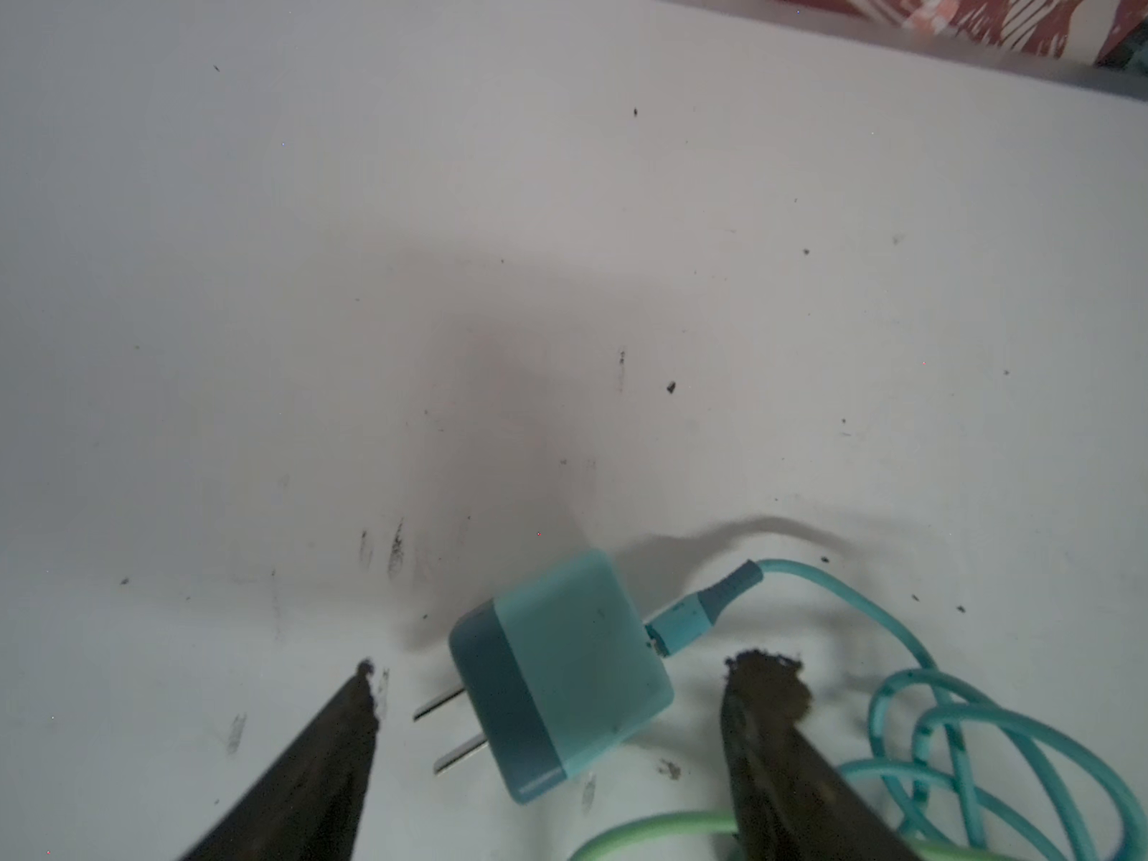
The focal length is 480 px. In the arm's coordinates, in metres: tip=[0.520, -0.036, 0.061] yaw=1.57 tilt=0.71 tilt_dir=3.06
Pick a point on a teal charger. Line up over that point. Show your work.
Teal charger: pixel (563, 674)
Going straight down, the gripper lands at: (532, 670)
Error right in the image ≈ 0.008 m
Error up in the image ≈ -0.001 m
Image right, in the arm's axes = (cos(yaw), sin(yaw)) = (cos(1.57), sin(1.57)) = (0.001, 1.000)
Image up, in the arm's axes = (-sin(yaw), cos(yaw)) = (-1.000, 0.001)
Move = error right × image right + error up × image up = 0.008 × (0.001, 1.000) + (-0.001) × (-1.000, 0.001) = (0.001, 0.008) m
New position = tip + move = (0.520, -0.036) + (0.001, 0.008) = (0.521, -0.028) m
Length of the move = √(0.001² + 0.008²) = 0.008 m
Lined up already (within 0.02 m)? 0.008 < 0.02, so yes
